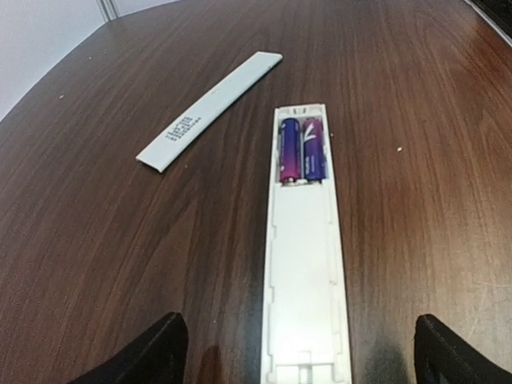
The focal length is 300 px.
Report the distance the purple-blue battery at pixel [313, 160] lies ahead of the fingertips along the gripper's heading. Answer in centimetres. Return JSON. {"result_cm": 7.1}
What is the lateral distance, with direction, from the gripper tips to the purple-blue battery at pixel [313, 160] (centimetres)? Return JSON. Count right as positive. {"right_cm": 0.6}
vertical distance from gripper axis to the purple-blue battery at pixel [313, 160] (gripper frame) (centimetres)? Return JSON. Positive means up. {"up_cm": 3.4}
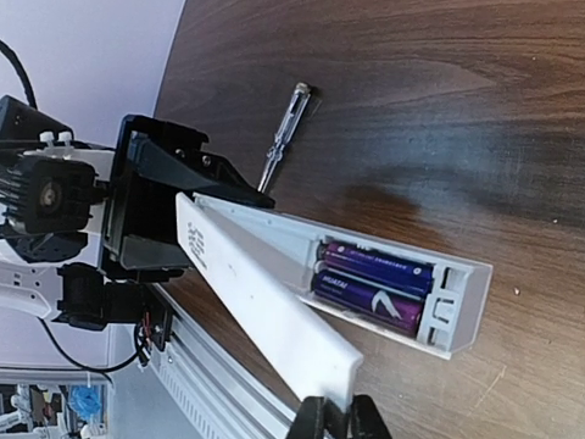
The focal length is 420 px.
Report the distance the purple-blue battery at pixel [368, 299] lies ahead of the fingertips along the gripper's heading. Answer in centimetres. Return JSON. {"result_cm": 4.3}
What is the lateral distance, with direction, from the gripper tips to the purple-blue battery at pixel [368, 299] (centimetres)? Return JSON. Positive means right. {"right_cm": 1.1}
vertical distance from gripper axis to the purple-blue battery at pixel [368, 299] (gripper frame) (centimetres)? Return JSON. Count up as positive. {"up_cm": 0.3}
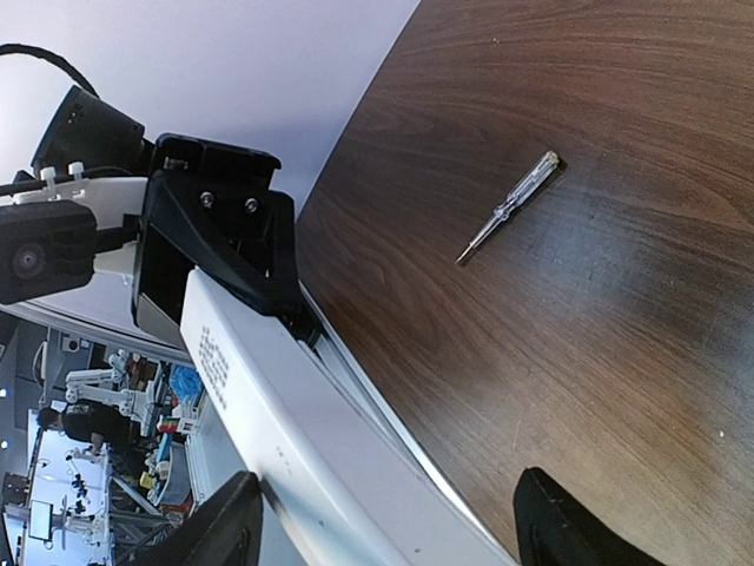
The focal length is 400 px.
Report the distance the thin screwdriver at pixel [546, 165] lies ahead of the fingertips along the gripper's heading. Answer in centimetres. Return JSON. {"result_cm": 25.1}
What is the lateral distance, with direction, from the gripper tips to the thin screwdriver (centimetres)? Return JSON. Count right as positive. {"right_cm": 13.1}
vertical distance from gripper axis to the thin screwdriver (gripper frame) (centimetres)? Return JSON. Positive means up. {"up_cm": 5.2}
